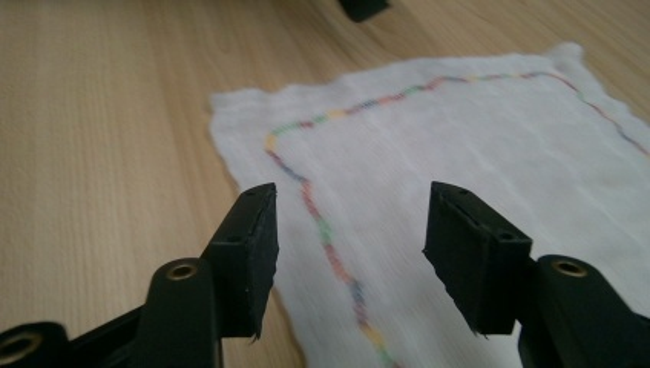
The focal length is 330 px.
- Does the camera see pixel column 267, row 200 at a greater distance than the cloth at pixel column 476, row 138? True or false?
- false
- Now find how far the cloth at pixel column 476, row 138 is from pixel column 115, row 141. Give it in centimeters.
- I get 20.4 cm.
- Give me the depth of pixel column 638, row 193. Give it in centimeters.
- The depth is 20.3 cm.
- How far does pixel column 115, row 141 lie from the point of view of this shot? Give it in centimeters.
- Roughly 16.9 cm from the viewpoint.
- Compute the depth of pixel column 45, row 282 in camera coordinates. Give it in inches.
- 5.1 in or so.
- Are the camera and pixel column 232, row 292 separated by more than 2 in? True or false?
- true
